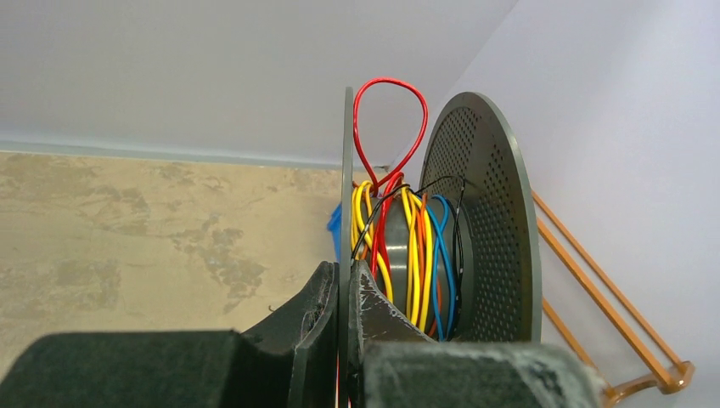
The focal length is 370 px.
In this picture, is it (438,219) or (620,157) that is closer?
(438,219)

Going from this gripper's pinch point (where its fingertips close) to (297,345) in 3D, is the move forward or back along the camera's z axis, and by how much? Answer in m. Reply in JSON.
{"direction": "back", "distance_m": 0.084}

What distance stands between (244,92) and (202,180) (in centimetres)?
19.6

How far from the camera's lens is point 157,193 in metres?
0.659

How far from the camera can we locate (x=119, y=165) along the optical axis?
657 mm

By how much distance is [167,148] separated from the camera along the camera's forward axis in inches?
29.22

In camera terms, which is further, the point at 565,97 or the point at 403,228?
the point at 565,97

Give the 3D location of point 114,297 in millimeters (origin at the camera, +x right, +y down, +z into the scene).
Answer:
(-358, 129, 514)

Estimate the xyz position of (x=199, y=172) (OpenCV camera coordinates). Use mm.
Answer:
(-339, -72, 741)

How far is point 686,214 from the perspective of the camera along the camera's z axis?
0.615 meters

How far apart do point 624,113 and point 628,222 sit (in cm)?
20.5

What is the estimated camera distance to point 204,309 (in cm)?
56.9

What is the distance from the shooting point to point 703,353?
0.604 m

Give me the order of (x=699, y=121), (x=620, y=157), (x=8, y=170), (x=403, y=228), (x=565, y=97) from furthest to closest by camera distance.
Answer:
(x=565, y=97)
(x=620, y=157)
(x=699, y=121)
(x=8, y=170)
(x=403, y=228)

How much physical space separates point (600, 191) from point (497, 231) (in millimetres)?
701

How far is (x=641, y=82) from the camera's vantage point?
2.157 ft

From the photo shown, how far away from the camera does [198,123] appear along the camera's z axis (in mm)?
733

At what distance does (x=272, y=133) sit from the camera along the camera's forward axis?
2.746 ft

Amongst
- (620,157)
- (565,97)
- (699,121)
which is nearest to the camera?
(699,121)

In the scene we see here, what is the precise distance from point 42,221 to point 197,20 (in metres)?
0.383

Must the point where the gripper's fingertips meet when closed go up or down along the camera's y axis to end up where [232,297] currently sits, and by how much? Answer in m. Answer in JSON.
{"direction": "down", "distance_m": 0.126}

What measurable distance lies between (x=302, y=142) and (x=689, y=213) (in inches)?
30.76

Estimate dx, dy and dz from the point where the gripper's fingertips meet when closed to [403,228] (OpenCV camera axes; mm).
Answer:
(26, -15, 27)

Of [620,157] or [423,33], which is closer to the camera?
[620,157]

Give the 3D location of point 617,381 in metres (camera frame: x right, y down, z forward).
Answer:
(0.477, 0.329, 0.683)

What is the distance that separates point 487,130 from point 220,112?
69.1cm

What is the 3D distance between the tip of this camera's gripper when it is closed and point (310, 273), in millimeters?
593
